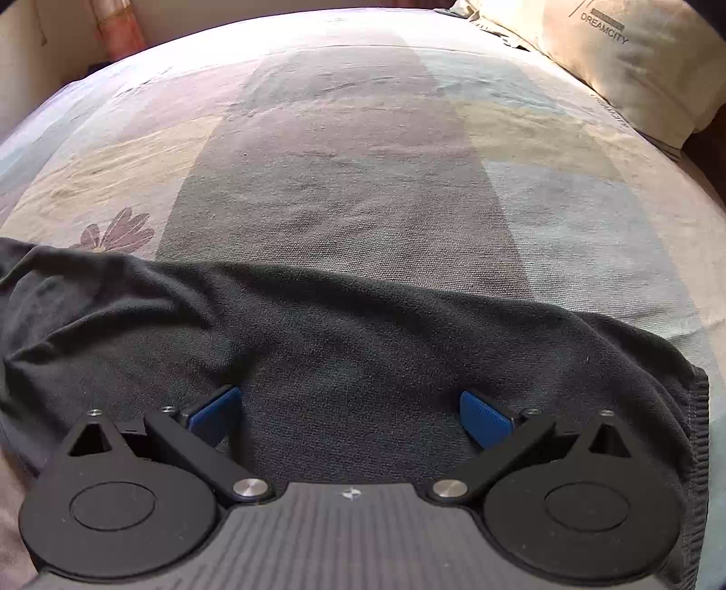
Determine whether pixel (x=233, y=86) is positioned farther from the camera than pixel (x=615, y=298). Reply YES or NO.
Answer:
YES
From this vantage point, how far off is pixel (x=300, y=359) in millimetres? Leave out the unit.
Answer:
158
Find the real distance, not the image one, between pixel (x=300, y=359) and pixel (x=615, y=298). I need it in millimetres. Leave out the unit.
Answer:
199
